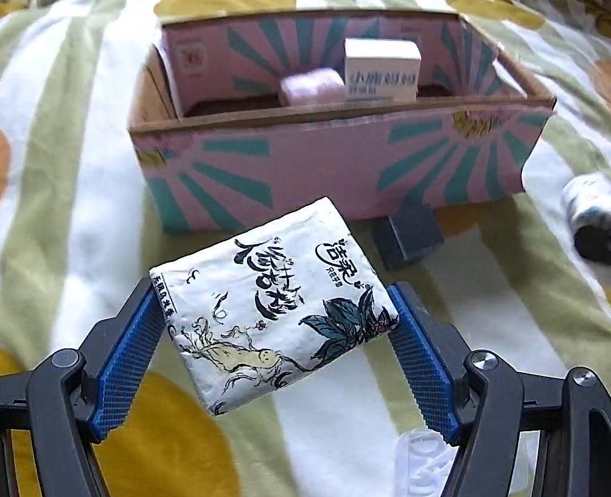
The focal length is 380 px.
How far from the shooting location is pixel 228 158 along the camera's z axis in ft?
0.724

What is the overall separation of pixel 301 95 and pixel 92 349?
0.269 meters

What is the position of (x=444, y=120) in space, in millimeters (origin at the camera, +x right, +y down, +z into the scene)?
(93, -81, 225)

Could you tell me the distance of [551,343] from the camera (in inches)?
9.56

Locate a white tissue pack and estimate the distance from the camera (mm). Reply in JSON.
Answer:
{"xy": [271, 303], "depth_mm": 103}

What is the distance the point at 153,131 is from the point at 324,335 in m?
0.160

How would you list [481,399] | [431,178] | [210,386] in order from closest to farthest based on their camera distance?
[481,399] → [210,386] → [431,178]

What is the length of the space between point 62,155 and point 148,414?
0.830ft

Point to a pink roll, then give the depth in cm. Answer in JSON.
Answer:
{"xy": [311, 89], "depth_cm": 29.6}

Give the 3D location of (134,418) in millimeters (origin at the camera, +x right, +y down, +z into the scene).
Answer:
(-100, 108, 196)

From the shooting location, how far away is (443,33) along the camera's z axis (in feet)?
1.101

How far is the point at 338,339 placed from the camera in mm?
102

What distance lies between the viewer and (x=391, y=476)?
194mm

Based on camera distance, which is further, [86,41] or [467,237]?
[86,41]

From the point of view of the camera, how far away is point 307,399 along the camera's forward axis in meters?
0.226

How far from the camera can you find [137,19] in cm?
45.1

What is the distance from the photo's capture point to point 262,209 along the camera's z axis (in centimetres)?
26.8

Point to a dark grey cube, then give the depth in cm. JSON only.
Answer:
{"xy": [408, 232], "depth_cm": 26.5}

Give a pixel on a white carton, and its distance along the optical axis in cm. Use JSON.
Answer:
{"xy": [383, 78], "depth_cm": 29.5}

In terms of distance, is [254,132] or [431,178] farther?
[431,178]

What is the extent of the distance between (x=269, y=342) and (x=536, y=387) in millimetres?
70
